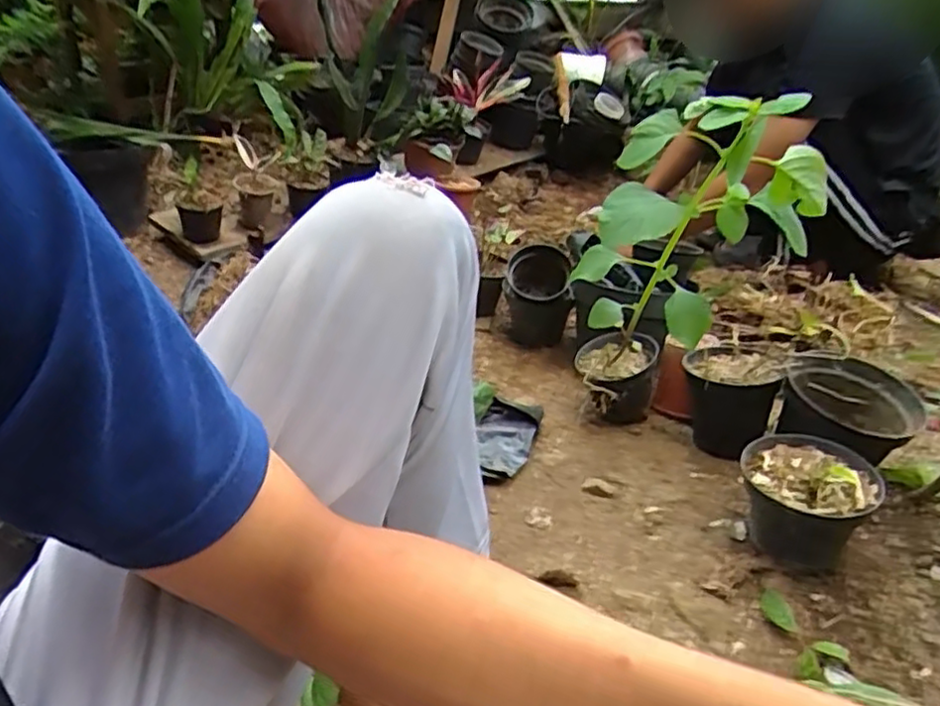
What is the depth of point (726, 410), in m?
0.94
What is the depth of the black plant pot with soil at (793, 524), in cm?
82.1
